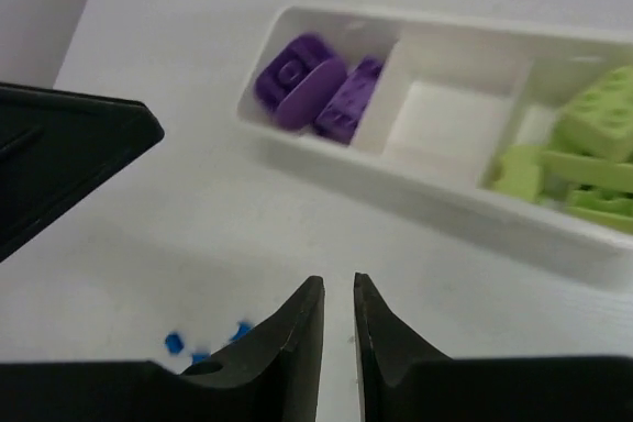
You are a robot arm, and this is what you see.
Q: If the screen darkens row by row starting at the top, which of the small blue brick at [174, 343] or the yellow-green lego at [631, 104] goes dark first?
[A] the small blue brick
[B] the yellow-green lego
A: [B]
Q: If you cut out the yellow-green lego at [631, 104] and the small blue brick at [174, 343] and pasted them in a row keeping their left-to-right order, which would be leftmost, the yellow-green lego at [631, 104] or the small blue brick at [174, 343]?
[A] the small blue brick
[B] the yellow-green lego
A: [A]
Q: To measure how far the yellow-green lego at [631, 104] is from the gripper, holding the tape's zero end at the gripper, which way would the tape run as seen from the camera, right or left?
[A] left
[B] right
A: [B]
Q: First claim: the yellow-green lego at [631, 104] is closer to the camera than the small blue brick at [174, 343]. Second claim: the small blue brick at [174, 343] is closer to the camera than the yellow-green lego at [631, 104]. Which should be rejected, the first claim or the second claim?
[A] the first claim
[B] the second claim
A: [B]
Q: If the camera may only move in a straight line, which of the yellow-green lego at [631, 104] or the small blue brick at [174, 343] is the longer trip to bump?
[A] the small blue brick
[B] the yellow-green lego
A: [A]
